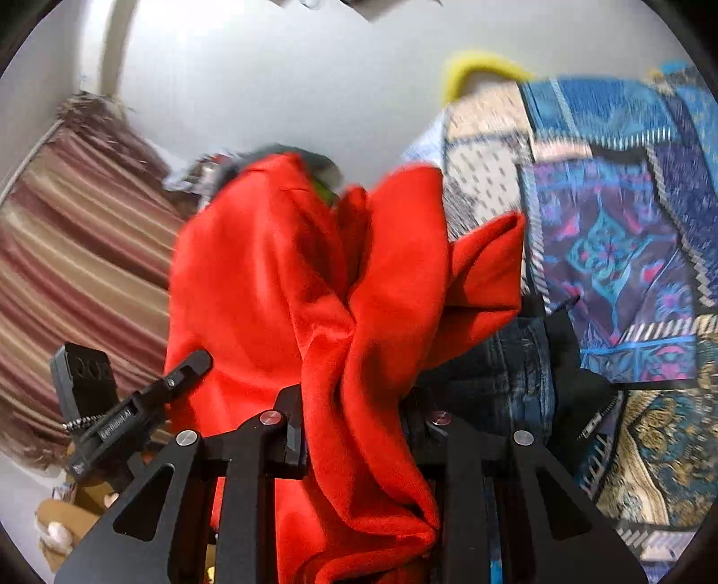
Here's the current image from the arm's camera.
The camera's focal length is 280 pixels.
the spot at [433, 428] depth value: 7.5cm
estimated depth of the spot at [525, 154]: 25.8cm
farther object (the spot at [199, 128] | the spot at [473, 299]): the spot at [199, 128]
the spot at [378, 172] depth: 132.4cm
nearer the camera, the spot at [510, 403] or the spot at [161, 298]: the spot at [510, 403]
